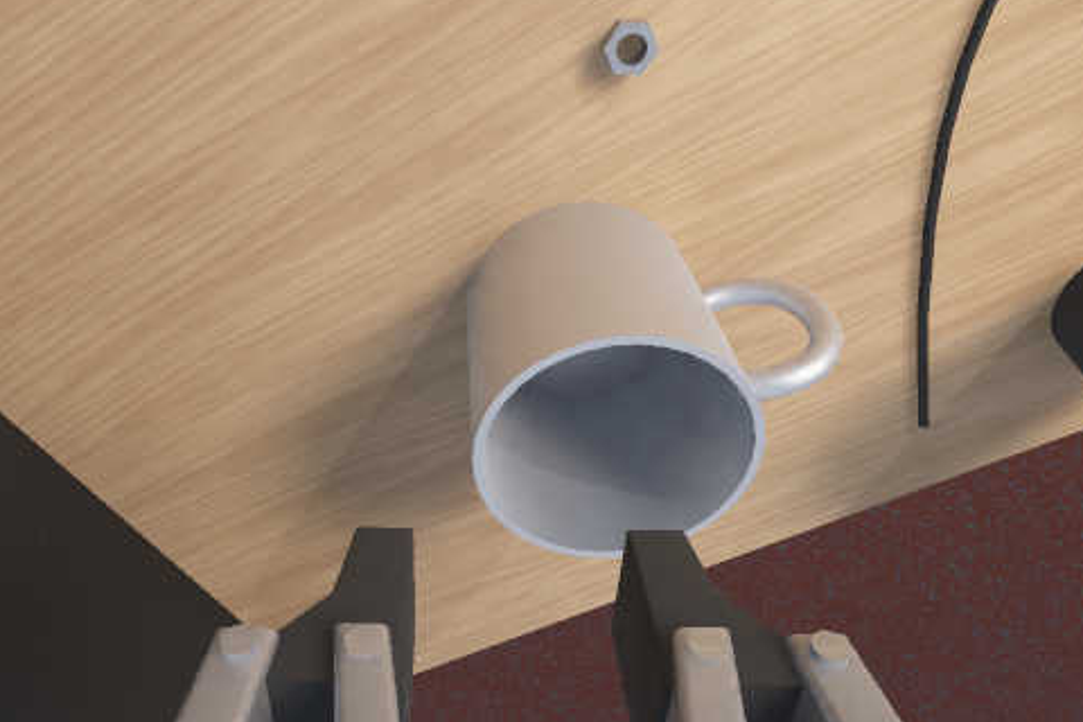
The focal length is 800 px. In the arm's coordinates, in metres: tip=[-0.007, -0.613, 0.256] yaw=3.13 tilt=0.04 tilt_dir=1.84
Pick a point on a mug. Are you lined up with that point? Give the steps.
Mug: at (617, 404)
Spot straight below the gripper: (476, 142)
Offset right in the picture ~ 0.061 m
Offset up in the picture ~ -0.106 m
Picture right, in the arm's axes = (cos(yaw), sin(yaw)) = (cos(3.13), sin(3.13)) = (-1.000, 0.012)
Picture up, in the arm's axes = (-sin(yaw), cos(yaw)) = (-0.012, -1.000)
Move = offset right * picture right + offset up * picture up = 0.061 * (-1.000, 0.012) + (-0.106) * (-0.012, -1.000) = (-0.060, 0.107) m
New position = tip + move = (-0.007, -0.613) + (-0.060, 0.107) = (-0.067, -0.506) m
Length of the move = sqrt((-0.060)**2 + 0.107**2) = 0.123 m
Lined up (within 0.02 m)? 0.123 >= 0.02, so no
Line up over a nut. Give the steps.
Nut: at (644, 53)
Spot straight below the gripper: (476, 142)
Offset right in the picture ~ 0.056 m
Offset up in the picture ~ 0.033 m
Picture right, in the arm's axes = (cos(yaw), sin(yaw)) = (cos(3.13), sin(3.13)) = (-1.000, 0.012)
Picture up, in the arm's axes = (-sin(yaw), cos(yaw)) = (-0.012, -1.000)
Move = offset right * picture right + offset up * picture up = 0.056 * (-1.000, 0.012) + 0.033 * (-0.012, -1.000) = (-0.056, -0.032) m
New position = tip + move = (-0.007, -0.613) + (-0.056, -0.032) = (-0.063, -0.645) m
Length of the move = sqrt((-0.056)**2 + (-0.032)**2) = 0.064 m
Lined up before moving (within 0.02 m)? 0.064 >= 0.02, so no
